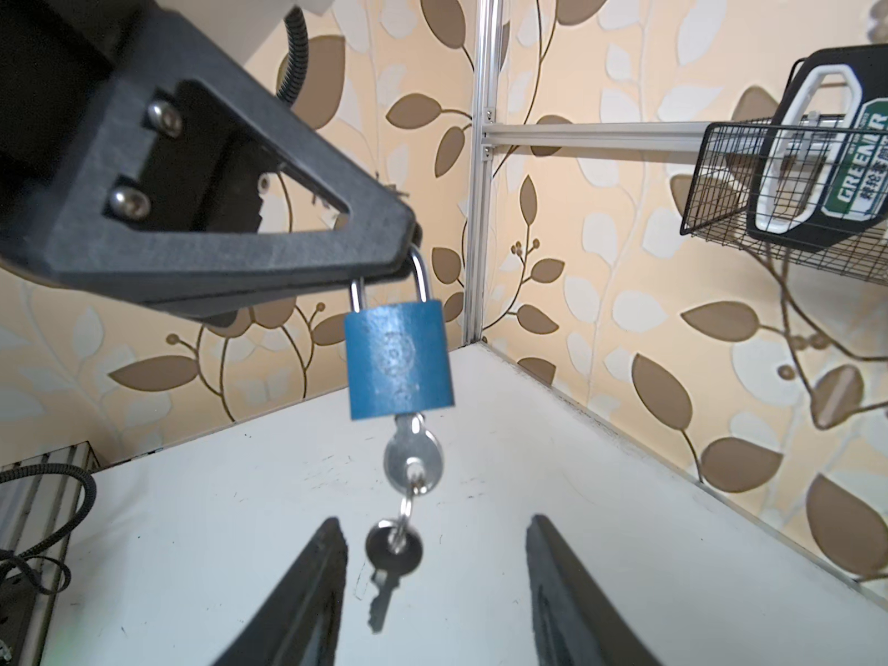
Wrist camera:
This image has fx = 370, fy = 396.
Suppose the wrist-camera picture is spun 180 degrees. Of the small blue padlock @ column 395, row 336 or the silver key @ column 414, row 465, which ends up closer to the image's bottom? the small blue padlock
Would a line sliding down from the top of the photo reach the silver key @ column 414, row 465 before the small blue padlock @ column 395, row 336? no
